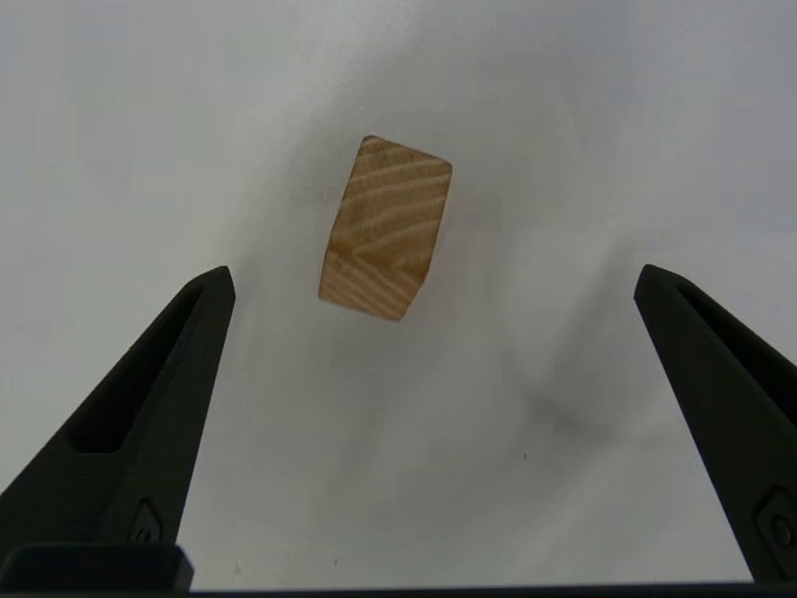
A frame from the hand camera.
- the triangular block near (384,228) longest dimension: 48mm.
- the triangular block near (384,228) depth value: 132mm.
- the triangular block near (384,228) real width: 25mm.
